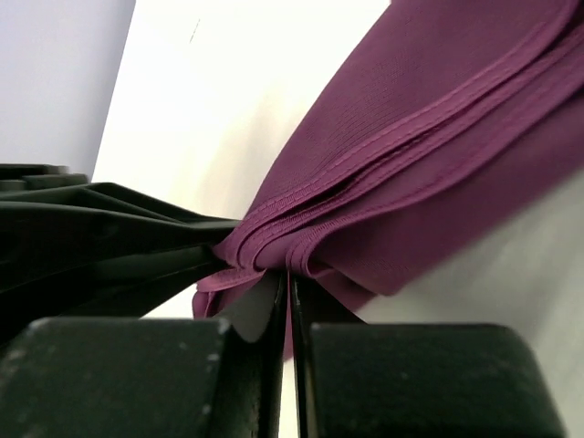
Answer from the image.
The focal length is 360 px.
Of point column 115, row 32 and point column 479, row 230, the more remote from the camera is point column 115, row 32.
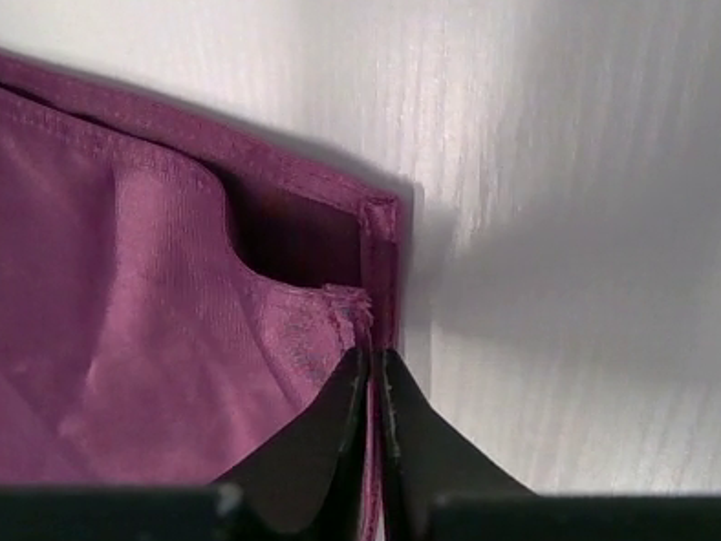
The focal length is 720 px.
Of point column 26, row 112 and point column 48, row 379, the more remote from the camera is point column 48, row 379.
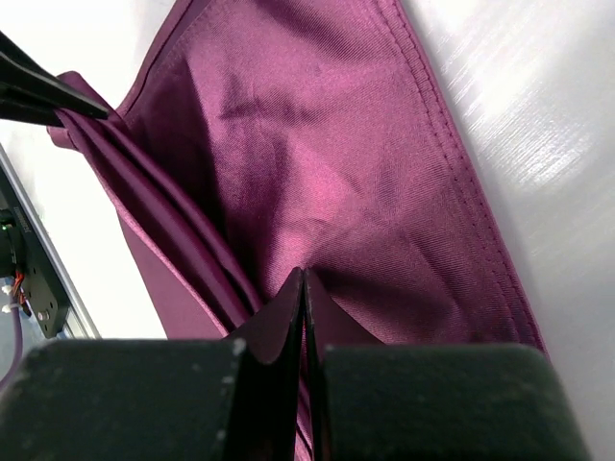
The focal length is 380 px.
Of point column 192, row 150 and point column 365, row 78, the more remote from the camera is point column 192, row 150.
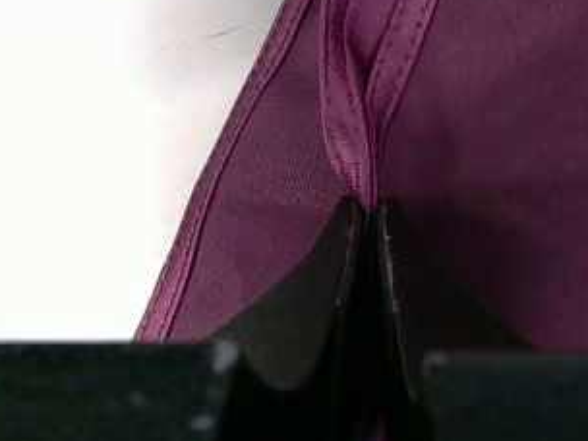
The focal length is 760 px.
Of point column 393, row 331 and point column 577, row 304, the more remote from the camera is point column 577, row 304.
